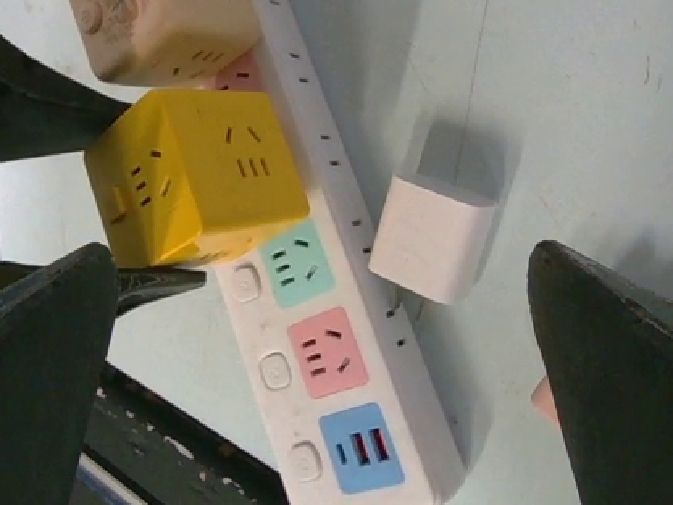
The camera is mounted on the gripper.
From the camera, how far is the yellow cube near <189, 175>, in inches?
about 10.0 in

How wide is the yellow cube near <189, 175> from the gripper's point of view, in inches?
about 3.1 in

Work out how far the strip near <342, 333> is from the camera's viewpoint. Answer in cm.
about 29.8 cm

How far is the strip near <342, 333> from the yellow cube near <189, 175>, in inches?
about 3.9 in

